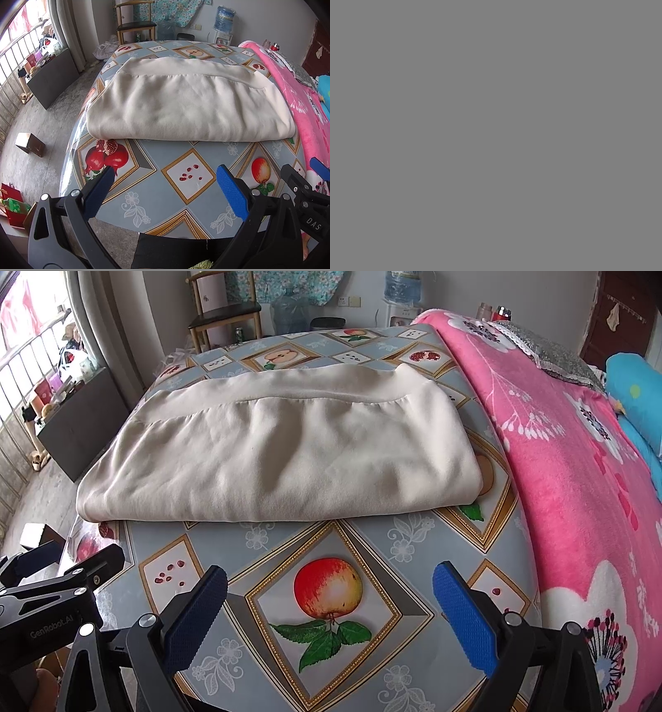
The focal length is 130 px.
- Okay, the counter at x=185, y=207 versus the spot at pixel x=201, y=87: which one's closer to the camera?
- the counter at x=185, y=207
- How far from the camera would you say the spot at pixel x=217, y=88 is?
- 256 mm
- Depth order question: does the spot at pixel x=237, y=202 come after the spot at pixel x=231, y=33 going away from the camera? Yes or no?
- no
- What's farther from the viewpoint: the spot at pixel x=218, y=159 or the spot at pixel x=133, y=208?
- the spot at pixel x=218, y=159
